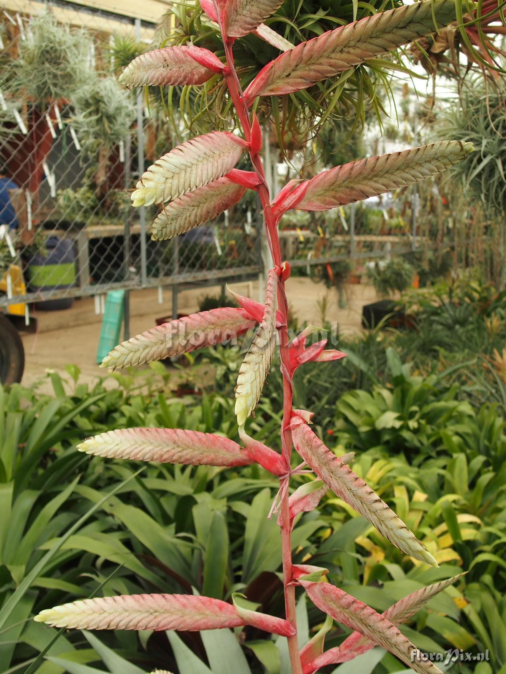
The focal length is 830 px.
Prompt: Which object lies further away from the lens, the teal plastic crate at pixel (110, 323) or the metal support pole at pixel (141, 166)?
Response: the teal plastic crate

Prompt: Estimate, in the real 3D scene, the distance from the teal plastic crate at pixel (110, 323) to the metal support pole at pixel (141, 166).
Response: 1.24 meters

